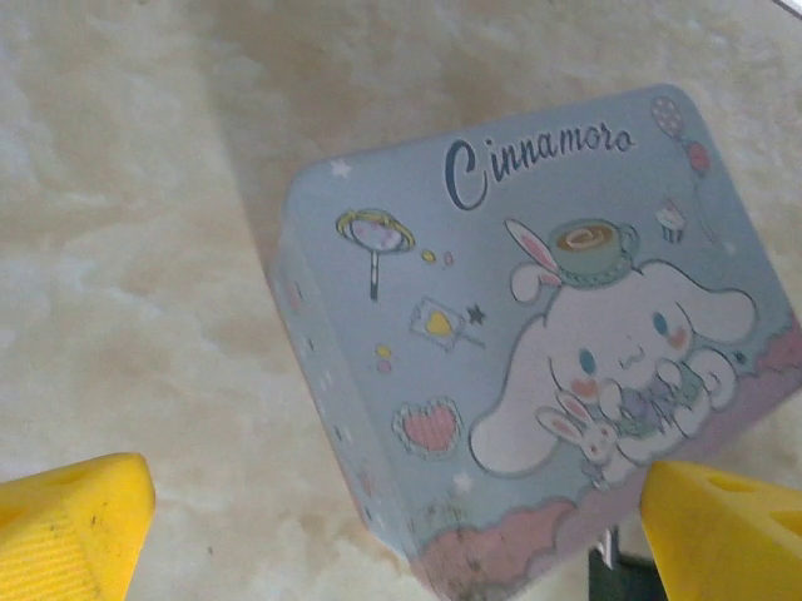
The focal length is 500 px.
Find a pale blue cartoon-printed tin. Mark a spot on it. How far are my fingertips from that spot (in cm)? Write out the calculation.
Where the fingertips would meet: pixel (397, 484), depth ~ 9.4 cm
Pale blue cartoon-printed tin: pixel (533, 306), depth ~ 15.0 cm
Ahead = object depth - fingertip depth = 15.0 - 9.4 = 5.6 cm
Right of the fingertips ~ 4.2 cm
Down from the fingertips ~ -3.4 cm
Distance = sqrt(ahead**2 + right**2 + down**2) = sqrt(5.6**2 + 4.2**2 + (-3.4)**2) = 7.8 cm
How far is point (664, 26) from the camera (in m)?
0.324
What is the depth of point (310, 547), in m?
0.183
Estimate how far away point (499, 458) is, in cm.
13.6
